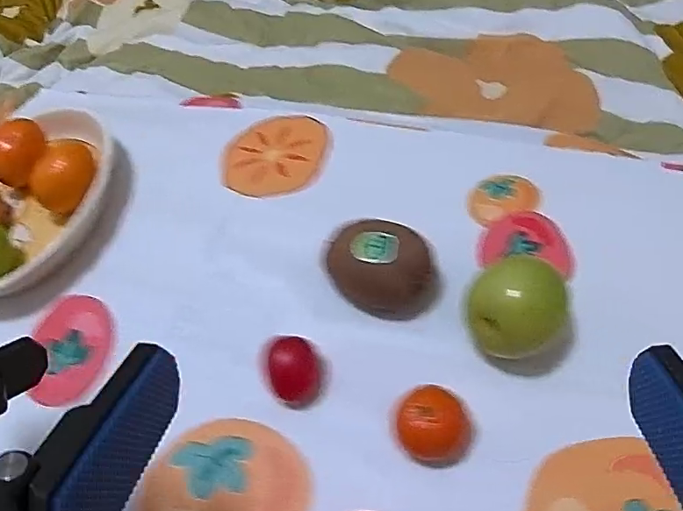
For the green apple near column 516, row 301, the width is 5.3 cm.
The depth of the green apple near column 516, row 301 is 24.9 cm.
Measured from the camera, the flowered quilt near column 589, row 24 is 71.6 cm away.
